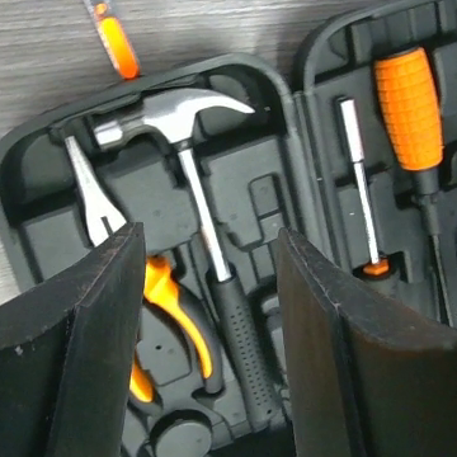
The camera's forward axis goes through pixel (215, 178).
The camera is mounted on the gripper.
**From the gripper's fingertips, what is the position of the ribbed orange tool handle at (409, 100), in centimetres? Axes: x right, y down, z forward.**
10.0, -5.6, 10.3

